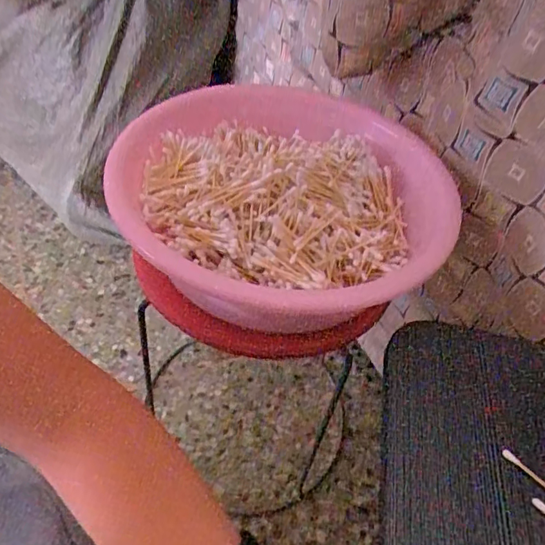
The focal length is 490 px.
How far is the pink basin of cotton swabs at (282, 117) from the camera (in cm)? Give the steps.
Opposite edges: (107, 209), (460, 209)
Real size ≈ 38.2 cm
Apparent size = 460 - 107 = 353 px
Distance = focal length * real size / apparent size = 490 * 38.2 / 353 = 53.0 cm
